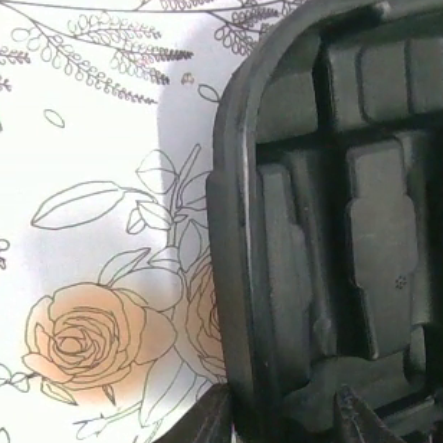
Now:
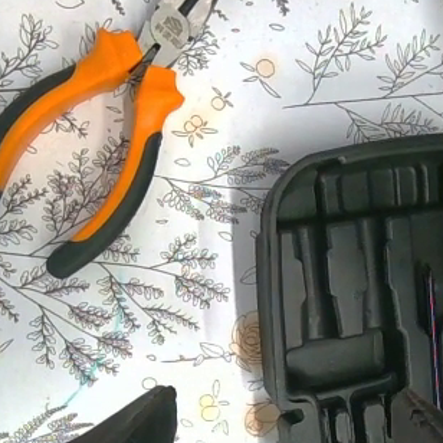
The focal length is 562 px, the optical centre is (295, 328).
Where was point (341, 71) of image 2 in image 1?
out of view
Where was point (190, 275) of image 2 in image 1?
out of view
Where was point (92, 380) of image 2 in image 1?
out of view
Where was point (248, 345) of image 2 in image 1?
[64, 355]
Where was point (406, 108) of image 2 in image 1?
out of view
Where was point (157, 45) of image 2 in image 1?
out of view
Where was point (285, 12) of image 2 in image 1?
out of view
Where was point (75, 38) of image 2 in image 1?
out of view
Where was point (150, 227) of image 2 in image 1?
out of view
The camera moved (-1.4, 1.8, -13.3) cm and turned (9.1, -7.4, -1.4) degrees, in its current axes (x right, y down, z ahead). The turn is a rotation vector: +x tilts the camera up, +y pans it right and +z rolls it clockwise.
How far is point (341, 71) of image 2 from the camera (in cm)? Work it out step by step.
In image 1: out of view, so can't triangulate
Depth by eye ≈ 26.2 cm
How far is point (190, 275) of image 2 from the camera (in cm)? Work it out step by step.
In image 1: out of view, so can't triangulate
Depth by eye ≈ 25.0 cm
